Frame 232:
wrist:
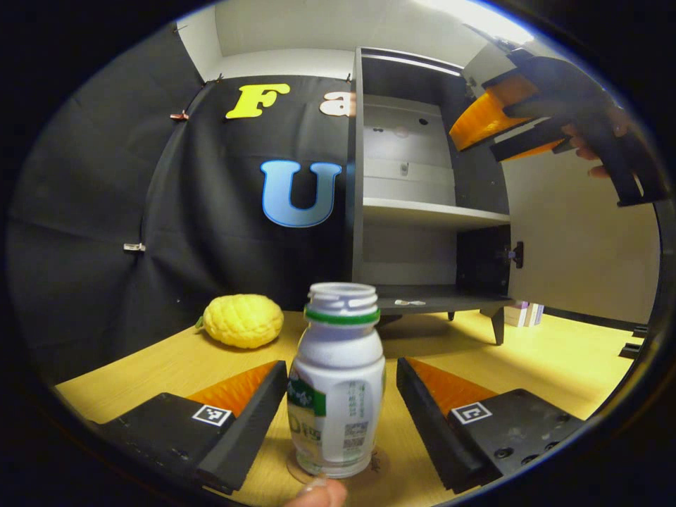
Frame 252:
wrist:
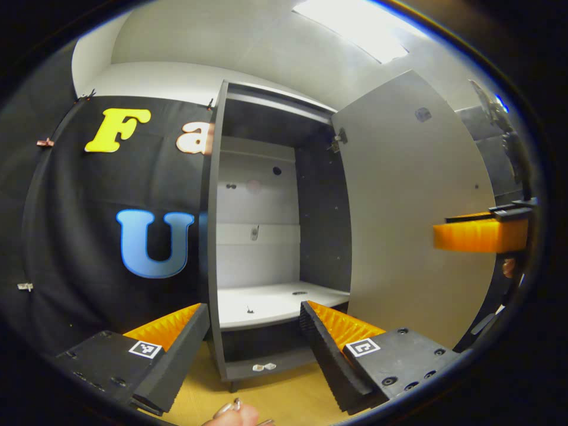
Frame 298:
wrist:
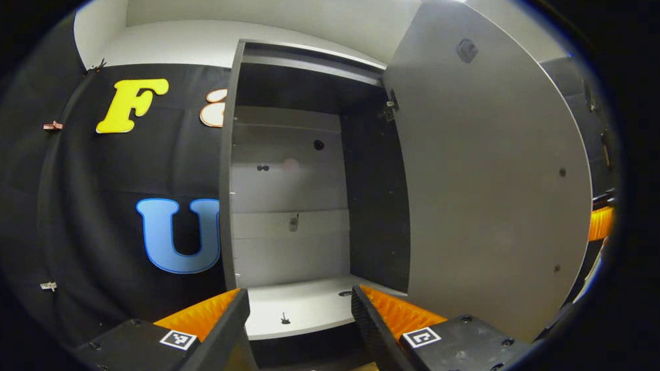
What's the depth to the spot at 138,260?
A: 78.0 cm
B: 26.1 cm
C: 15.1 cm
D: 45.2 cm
D
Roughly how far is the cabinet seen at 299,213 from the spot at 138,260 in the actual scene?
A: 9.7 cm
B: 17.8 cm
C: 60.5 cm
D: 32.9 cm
C
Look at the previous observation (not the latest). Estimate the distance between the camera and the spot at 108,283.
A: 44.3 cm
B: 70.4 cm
A
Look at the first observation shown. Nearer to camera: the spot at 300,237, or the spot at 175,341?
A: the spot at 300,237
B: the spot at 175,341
B
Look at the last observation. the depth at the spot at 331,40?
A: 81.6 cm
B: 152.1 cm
B
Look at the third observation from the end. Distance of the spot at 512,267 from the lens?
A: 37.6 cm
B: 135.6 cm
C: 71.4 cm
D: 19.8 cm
A
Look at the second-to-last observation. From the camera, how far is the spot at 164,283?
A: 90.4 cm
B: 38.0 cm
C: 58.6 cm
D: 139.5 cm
C
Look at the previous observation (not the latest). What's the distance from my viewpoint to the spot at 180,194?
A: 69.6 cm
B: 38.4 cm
A
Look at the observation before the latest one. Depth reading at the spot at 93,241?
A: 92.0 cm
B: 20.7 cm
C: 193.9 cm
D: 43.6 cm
D
